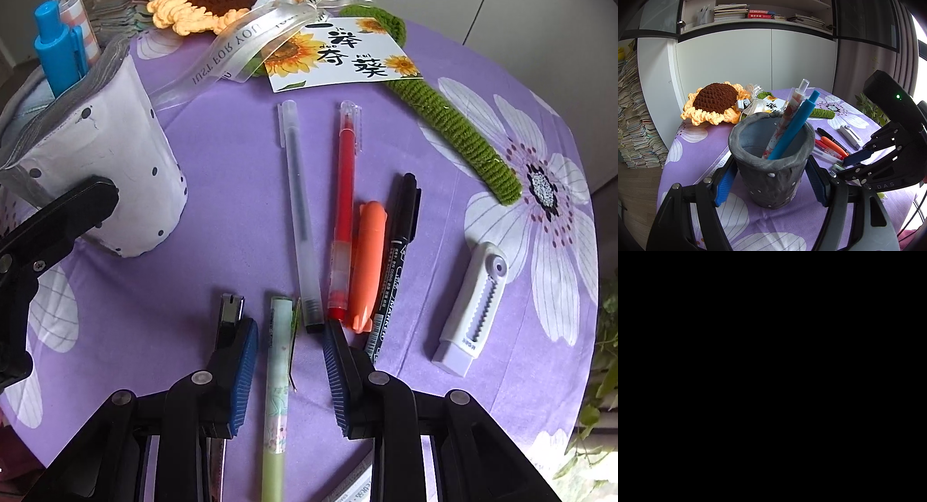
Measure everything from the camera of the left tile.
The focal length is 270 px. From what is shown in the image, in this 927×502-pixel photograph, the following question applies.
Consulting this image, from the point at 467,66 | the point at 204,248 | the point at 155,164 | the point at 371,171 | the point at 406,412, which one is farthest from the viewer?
the point at 467,66

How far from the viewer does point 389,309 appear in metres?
0.12

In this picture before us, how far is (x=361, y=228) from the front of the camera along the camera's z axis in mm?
136

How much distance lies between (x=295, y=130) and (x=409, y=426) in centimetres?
16.6

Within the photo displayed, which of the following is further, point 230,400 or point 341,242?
point 341,242

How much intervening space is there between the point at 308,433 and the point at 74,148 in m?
0.15

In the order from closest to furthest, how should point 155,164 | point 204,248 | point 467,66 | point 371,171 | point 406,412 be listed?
1. point 406,412
2. point 155,164
3. point 204,248
4. point 371,171
5. point 467,66

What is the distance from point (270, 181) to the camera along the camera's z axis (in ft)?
0.49

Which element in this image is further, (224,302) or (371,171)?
(371,171)

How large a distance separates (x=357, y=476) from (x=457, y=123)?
8.58 inches

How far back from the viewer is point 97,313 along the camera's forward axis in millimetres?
117

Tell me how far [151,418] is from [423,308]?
0.13 m

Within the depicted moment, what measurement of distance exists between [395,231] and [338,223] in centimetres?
3.0

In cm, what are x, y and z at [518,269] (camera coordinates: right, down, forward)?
(14.4, 1.2, 14.7)

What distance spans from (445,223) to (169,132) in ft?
0.62

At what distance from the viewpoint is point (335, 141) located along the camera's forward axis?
16.4 cm

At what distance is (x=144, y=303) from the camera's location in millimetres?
122

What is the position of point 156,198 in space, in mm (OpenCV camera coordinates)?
(-69, -24, 109)

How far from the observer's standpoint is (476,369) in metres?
0.12

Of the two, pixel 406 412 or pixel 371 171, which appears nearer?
pixel 406 412

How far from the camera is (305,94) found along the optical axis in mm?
176

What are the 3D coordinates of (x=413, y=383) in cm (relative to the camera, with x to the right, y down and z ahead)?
(5.4, 6.6, 12.0)

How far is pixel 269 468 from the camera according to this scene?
3.88 inches
